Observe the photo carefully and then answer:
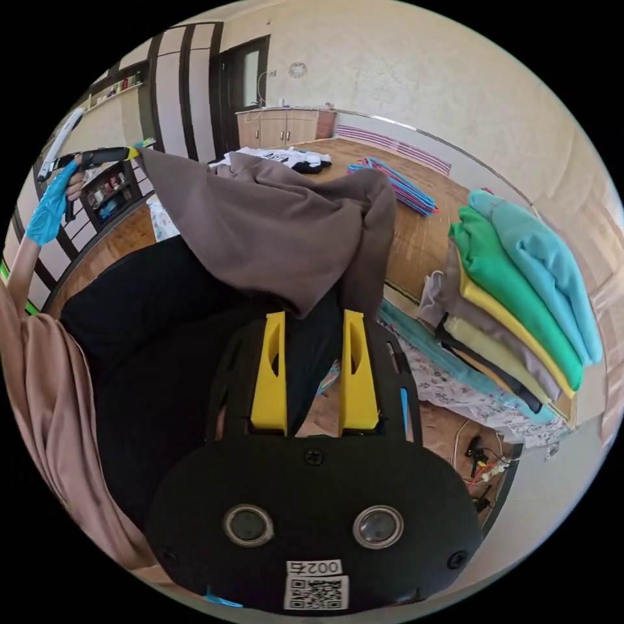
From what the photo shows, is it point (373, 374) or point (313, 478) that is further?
point (373, 374)

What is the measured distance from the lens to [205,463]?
3.9 cm

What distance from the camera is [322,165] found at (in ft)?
2.201

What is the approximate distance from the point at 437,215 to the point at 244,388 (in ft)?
2.923

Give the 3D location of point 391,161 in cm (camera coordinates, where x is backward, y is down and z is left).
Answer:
(-109.5, -127.5, -63.5)

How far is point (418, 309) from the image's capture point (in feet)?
1.065

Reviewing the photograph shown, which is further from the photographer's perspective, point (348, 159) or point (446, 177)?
point (446, 177)

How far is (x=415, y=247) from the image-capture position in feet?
1.422

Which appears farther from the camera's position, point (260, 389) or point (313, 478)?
point (260, 389)

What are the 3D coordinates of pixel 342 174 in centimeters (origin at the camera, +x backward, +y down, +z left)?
(-67.3, -64.2, -12.5)

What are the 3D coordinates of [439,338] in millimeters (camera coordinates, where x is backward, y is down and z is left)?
(-274, 39, -220)

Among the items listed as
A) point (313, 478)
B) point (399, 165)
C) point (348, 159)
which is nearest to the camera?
point (313, 478)

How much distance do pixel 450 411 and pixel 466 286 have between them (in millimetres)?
986

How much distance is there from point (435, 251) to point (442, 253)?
2.6 centimetres

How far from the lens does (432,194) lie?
0.777 meters

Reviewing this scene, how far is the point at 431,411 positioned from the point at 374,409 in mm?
1015

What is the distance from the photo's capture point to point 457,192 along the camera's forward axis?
3.345 ft

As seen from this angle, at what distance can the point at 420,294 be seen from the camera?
0.349 meters

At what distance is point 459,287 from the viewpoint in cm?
18.9

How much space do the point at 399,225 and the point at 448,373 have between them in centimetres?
43.6

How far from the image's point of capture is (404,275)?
371mm

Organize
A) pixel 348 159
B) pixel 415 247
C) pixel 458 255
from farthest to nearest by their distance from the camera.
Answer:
pixel 348 159 > pixel 415 247 > pixel 458 255
